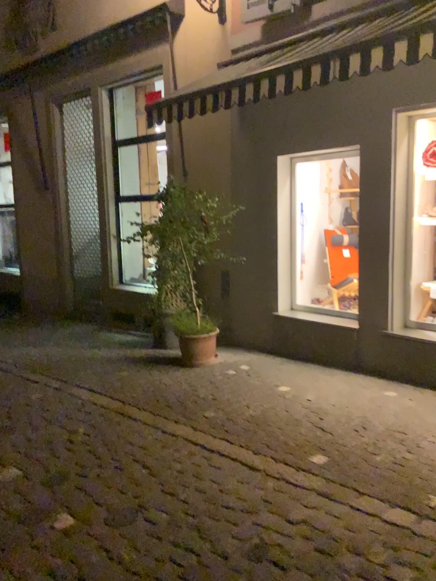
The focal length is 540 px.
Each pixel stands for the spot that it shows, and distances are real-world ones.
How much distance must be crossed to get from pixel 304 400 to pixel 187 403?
40.6 inches

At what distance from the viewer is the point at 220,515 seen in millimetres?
3012

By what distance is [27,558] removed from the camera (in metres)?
2.66

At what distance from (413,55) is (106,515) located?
128 inches

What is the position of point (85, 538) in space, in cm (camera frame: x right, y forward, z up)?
(-69, 283, -129)

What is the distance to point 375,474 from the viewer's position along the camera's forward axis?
3338mm

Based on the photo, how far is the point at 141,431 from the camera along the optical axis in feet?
14.1

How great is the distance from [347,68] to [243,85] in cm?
105

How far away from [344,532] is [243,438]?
1327 mm

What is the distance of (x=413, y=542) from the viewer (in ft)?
8.71

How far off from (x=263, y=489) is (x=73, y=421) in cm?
196

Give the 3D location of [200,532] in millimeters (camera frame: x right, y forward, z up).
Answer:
(-94, 2842, -1266)

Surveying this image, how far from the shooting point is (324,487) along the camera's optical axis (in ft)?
10.6

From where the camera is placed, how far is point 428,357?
474cm

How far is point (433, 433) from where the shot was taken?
3824 millimetres

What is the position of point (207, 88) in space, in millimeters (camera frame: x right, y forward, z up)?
(-91, 4759, 1784)

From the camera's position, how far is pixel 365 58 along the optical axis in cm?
353
